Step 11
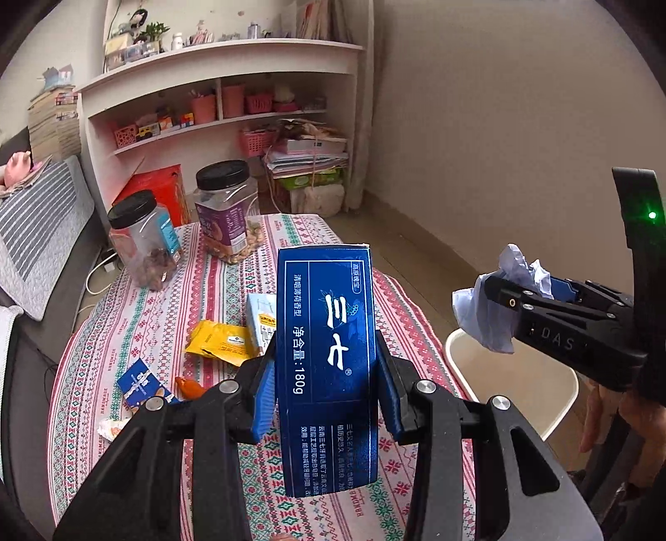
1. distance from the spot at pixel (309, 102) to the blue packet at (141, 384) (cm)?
117.2
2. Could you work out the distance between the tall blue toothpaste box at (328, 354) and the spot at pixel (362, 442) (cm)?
3.9
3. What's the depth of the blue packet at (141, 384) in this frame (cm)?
22.7
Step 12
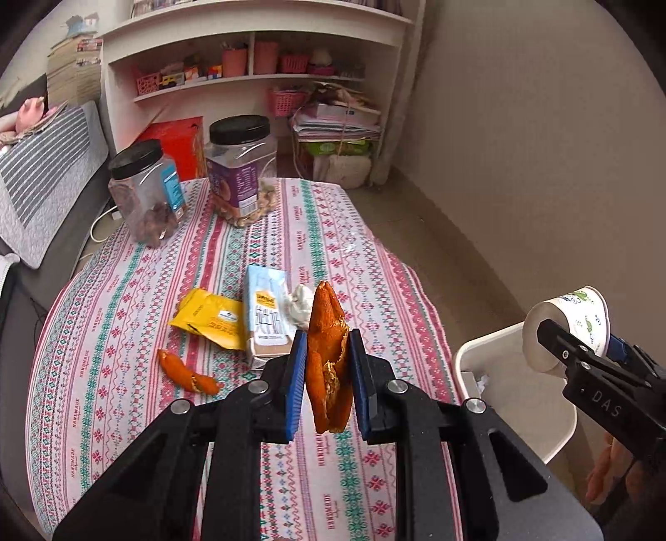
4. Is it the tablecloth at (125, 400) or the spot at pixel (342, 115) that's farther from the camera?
spot at pixel (342, 115)
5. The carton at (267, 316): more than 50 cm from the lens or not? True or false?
False.
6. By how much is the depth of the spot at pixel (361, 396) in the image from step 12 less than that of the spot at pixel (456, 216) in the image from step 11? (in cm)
67.0
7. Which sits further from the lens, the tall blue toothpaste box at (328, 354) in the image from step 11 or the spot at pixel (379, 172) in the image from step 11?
spot at pixel (379, 172) in the image from step 11
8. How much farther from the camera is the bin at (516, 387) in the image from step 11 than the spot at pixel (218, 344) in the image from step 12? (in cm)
13.3
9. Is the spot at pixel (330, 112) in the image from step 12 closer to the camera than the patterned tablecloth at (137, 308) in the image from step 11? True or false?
False.
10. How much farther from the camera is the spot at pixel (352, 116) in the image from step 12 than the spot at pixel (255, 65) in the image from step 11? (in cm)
21.5
